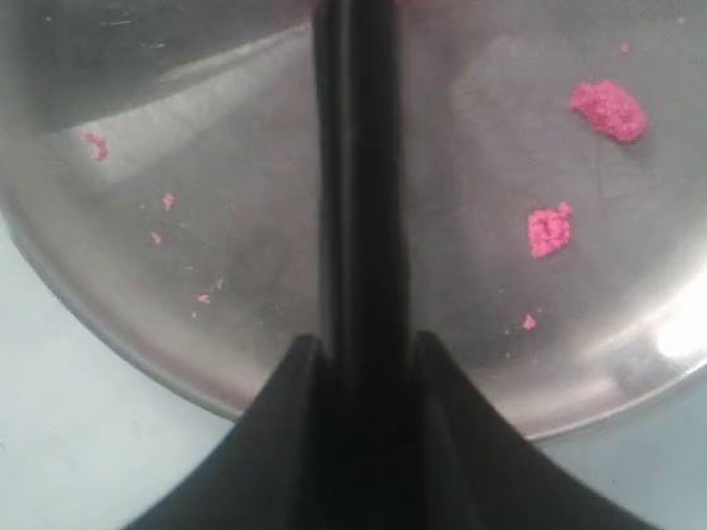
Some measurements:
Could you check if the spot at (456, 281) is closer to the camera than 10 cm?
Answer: no
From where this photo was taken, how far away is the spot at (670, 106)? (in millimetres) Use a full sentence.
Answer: Measured from the camera, the spot at (670, 106) is 168 mm away.
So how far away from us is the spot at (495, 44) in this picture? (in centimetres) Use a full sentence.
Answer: Seen from the camera, the spot at (495, 44) lies at a depth of 17.2 cm.
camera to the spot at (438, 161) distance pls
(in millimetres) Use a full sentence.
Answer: In this image, the depth of the spot at (438, 161) is roughly 178 mm.
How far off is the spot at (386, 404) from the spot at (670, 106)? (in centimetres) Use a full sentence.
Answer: As the crow flies, the spot at (670, 106) to the spot at (386, 404) is 12.1 cm.
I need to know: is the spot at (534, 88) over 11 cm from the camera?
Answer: yes
